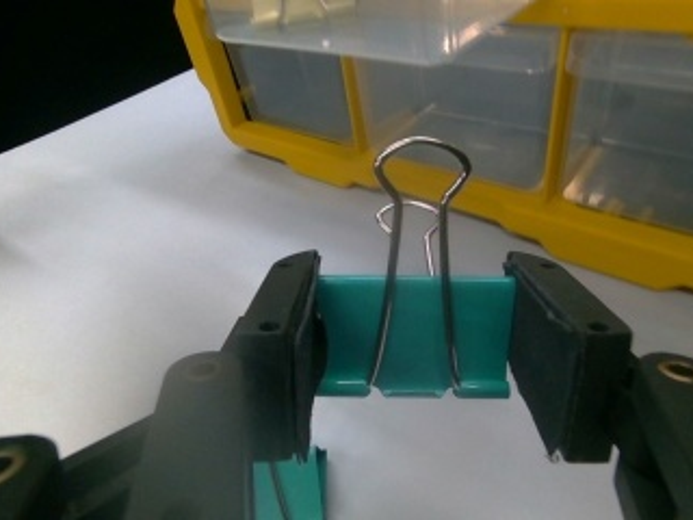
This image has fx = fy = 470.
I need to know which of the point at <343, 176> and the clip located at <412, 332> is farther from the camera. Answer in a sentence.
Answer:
I'd go with the point at <343, 176>.
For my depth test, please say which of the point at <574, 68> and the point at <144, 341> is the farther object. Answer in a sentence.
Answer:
I'd go with the point at <144, 341>.
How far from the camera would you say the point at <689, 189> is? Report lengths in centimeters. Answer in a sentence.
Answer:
The point at <689, 189> sits about 18.9 cm away.
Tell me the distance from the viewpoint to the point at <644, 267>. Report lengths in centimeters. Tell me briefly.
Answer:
20.3 cm or so.
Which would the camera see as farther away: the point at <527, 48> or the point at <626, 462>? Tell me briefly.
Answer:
Farther: the point at <527, 48>
